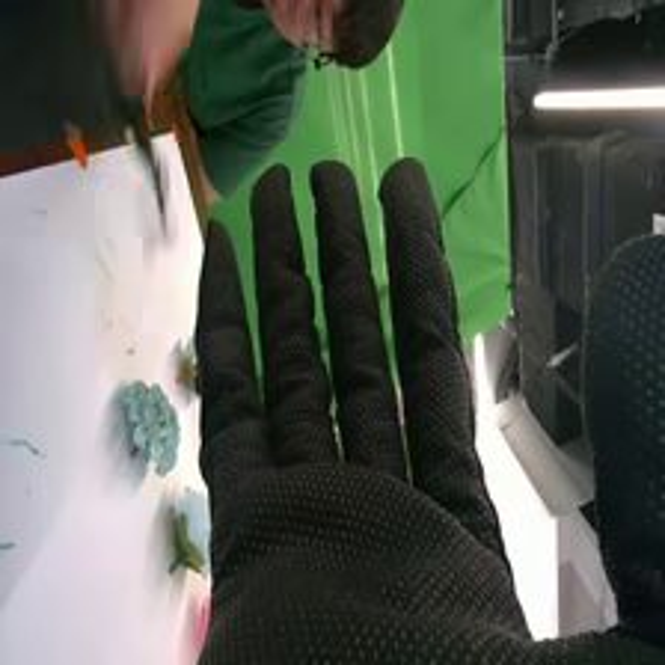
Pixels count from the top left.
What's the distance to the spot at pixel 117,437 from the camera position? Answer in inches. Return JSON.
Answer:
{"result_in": 8.6}
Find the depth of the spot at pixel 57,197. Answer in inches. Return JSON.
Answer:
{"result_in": 8.0}
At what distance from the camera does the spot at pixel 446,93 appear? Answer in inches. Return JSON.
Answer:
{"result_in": 47.4}
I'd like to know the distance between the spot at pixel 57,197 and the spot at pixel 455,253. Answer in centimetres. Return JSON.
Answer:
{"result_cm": 131.1}
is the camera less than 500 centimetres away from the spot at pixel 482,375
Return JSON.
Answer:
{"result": true}
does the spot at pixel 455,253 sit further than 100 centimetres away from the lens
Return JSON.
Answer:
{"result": true}
